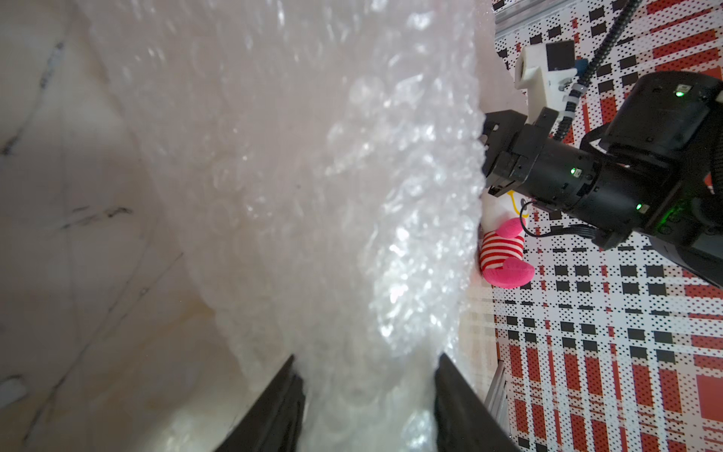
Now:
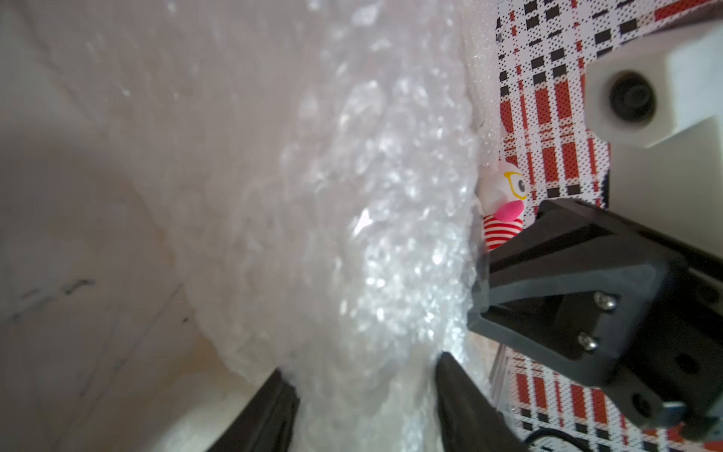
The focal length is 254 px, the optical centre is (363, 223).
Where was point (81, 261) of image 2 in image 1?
[123, 193]
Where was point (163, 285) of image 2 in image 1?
[188, 229]
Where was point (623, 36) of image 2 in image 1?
[623, 70]
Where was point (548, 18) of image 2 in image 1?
hidden
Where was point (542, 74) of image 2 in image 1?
hidden
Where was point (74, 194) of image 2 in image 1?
[125, 135]
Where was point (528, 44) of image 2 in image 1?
hidden
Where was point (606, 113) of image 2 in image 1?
moved
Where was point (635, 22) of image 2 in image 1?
[634, 58]
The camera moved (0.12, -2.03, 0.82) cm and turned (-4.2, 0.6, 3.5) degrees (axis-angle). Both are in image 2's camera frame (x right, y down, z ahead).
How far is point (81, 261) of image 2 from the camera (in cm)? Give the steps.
Match in image 1: (123, 193)
Lens distortion: small
Without the rotation = (123, 193) rotated by (4.2, -0.6, -3.5) degrees = (114, 189)
Parallax in y = 189 - 261 = -72 px
Pixels from centre = 189 - 223 = -34 px
Depth = (focal length * move down - pixels from centre * move ahead) / parallax = (254 * (-2.03) - (-34) * 0.82) / (-72) = (-515.62 - (-27.88)) / (-72) = -487.74 / (-72) = 6.8 cm
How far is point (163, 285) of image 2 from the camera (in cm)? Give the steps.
Match in image 1: (188, 229)
Lens distortion: small
Without the rotation = (188, 229) rotated by (4.2, -0.6, -3.5) degrees = (184, 221)
Parallax in y = 221 - 285 = -64 px
Pixels from centre = 221 - 223 = -2 px
Depth = (focal length * move down - pixels from centre * move ahead) / parallax = (254 * (-2.03) - (-2) * 0.82) / (-64) = (-515.62 - (-1.64)) / (-64) = -513.98 / (-64) = 8.0 cm
